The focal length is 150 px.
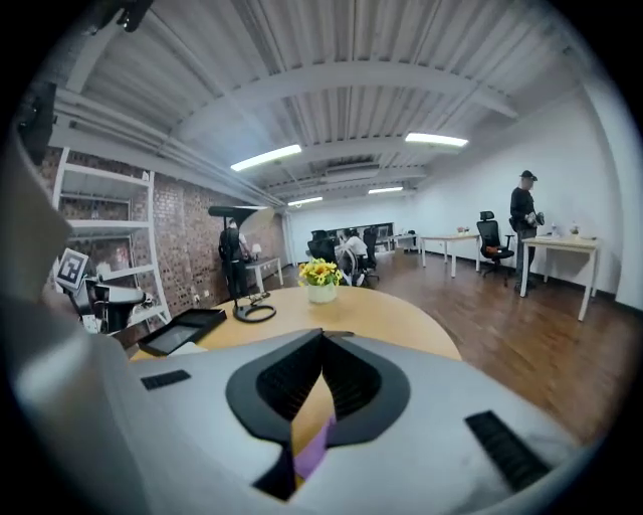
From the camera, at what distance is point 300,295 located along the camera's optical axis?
764 millimetres

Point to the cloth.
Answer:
(311,458)

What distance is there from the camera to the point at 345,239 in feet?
9.90

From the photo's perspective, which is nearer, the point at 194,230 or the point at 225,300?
the point at 194,230

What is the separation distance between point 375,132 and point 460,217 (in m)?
2.82

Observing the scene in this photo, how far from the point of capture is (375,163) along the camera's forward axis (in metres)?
3.54

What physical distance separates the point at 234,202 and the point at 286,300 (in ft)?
12.39

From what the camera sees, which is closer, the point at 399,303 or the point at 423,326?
the point at 423,326

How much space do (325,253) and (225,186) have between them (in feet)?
9.52

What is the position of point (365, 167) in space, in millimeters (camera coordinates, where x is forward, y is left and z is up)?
(3585, -1137, 2252)

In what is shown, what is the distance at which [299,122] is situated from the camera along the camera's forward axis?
203.8 centimetres

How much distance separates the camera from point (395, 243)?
5.40 m

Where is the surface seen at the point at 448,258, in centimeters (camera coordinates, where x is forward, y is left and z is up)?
(370.3, -374.4, -14.4)

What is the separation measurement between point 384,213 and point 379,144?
300.5 centimetres

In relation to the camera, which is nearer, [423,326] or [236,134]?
[423,326]

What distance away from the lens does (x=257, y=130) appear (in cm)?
200.6

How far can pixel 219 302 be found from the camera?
8.368 ft

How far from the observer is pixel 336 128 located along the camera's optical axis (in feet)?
7.56
